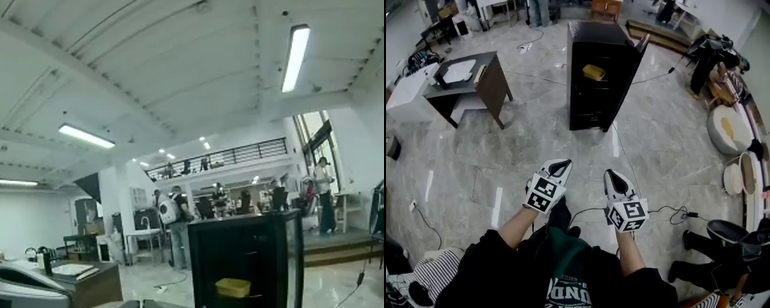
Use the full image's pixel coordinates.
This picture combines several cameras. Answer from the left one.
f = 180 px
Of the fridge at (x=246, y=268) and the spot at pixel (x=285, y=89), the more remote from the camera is the spot at pixel (x=285, y=89).
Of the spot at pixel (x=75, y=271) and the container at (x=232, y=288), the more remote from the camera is the spot at pixel (x=75, y=271).
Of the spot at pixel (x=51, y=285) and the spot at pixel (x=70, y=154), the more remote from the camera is the spot at pixel (x=70, y=154).
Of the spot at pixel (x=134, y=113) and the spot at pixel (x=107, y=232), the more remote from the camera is the spot at pixel (x=107, y=232).
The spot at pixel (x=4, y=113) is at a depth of 1.82m.
